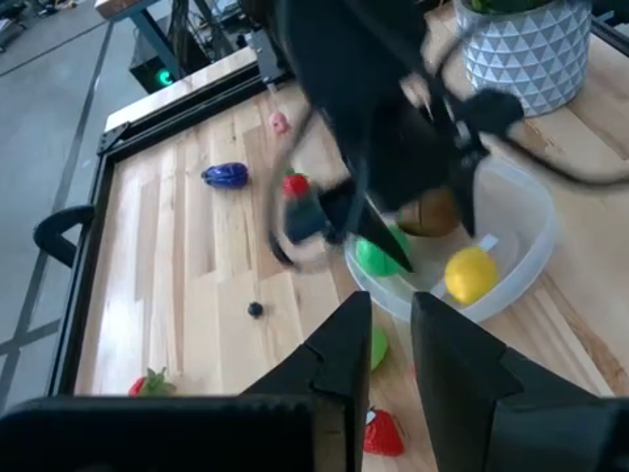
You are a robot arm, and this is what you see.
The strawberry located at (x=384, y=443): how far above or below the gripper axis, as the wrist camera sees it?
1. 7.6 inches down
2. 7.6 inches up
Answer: 1
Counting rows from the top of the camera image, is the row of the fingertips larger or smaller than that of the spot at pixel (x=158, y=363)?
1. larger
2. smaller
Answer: 2
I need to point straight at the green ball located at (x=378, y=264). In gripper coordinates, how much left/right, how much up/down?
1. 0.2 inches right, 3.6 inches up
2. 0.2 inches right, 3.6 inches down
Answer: 2
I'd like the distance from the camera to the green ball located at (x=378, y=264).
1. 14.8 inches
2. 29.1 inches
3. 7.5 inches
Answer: 1
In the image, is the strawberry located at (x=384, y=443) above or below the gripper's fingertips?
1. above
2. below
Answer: 2
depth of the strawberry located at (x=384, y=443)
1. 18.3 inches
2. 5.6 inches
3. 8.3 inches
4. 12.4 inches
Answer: 4
